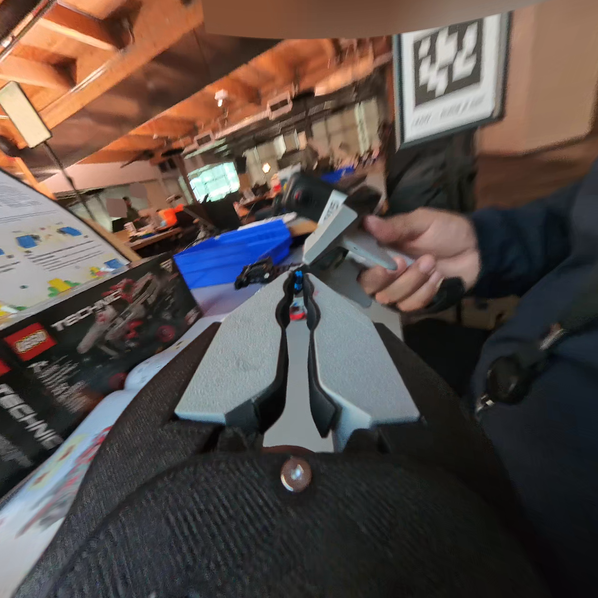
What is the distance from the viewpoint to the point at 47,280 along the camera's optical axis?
0.422 metres

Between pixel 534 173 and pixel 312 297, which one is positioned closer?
pixel 312 297

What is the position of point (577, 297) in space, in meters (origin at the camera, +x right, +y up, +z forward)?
(0.181, 0.001, 0.162)

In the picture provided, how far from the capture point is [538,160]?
3.826 metres

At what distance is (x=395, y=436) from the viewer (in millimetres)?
60

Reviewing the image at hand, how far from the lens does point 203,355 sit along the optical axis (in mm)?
81

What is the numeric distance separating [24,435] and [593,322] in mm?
479

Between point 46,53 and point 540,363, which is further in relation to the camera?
point 46,53

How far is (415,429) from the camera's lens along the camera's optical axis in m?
0.061

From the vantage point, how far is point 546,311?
18.7 centimetres

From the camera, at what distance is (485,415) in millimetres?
178

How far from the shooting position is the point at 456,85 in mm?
623

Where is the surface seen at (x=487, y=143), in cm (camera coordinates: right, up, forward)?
(369.4, 303.6, 490.6)

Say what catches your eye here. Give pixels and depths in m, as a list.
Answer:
- black partly built model (255, 275): 0.346 m
- small blue pin (297, 281): 0.133 m
- blue bin (233, 255): 0.612 m
- instruction board (42, 239): 0.454 m

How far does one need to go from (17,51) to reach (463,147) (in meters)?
5.603

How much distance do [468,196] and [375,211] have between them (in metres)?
1.236

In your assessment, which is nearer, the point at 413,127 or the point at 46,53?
the point at 413,127
